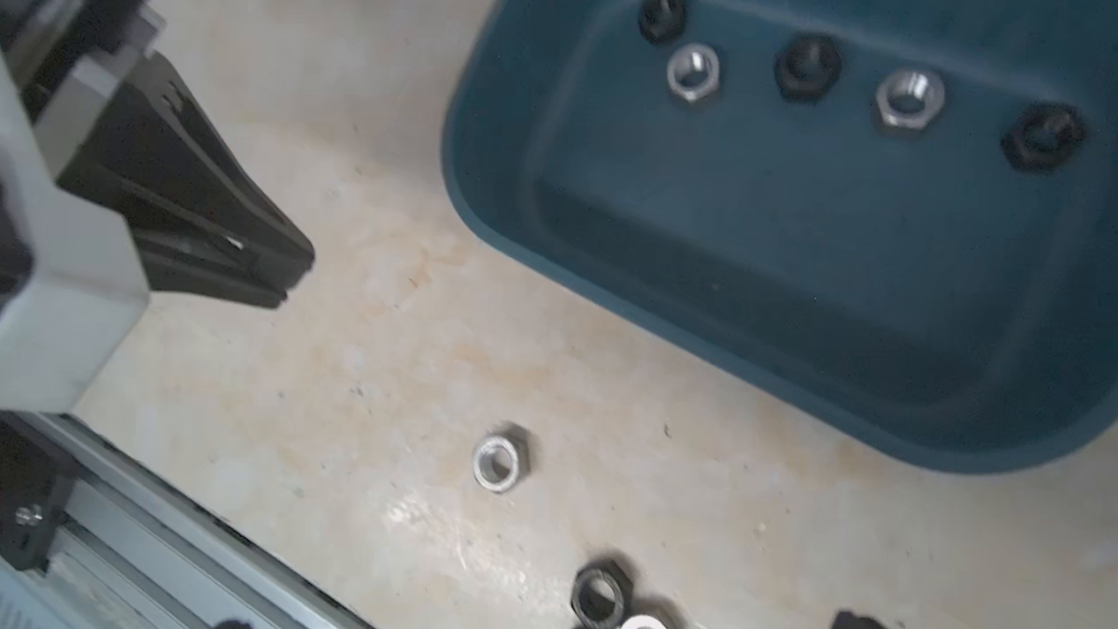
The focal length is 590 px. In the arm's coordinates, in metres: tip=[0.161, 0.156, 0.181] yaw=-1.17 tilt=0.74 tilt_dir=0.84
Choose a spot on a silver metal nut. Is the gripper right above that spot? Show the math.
Silver metal nut: at (909, 93)
Going straight down, the gripper lands at: (698, 497)
Offset right in the picture ≈ 0.092 m
Offset up in the picture ≈ 0.154 m
Picture right, in the arm's axes = (cos(yaw), sin(yaw)) = (cos(-1.17), sin(-1.17)) = (0.390, -0.921)
Picture up, in the arm's axes = (-sin(yaw), cos(yaw)) = (0.921, 0.390)
Move = offset right * picture right + offset up * picture up = 0.092 * (0.390, -0.921) + 0.154 * (0.921, 0.390) = (0.178, -0.025) m
Goal = tip + move = (0.161, 0.156) + (0.178, -0.025) = (0.339, 0.131) m
Distance to move = sqrt(0.178^2 + (-0.025)^2) = 0.180 m
Lined up (within 0.02 m)? 0.180 >= 0.02, so no
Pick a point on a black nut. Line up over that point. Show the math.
Black nut: at (1045, 137)
Going straight down, the gripper lands at: (698, 497)
Offset right in the picture ≈ 0.134 m
Offset up in the picture ≈ 0.128 m
Picture right, in the arm's axes = (cos(yaw), sin(yaw)) = (cos(-1.17), sin(-1.17)) = (0.390, -0.921)
Picture up, in the arm's axes = (-sin(yaw), cos(yaw)) = (0.921, 0.390)
Move = offset right * picture right + offset up * picture up = 0.134 * (0.390, -0.921) + 0.128 * (0.921, 0.390) = (0.170, -0.073) m
Goal = tip + move = (0.161, 0.156) + (0.170, -0.073) = (0.331, 0.083) m
Distance to move = sqrt(0.170^2 + (-0.073)^2) = 0.185 m
Lined up to begin with (within 0.02 m)? 0.185 >= 0.02, so no
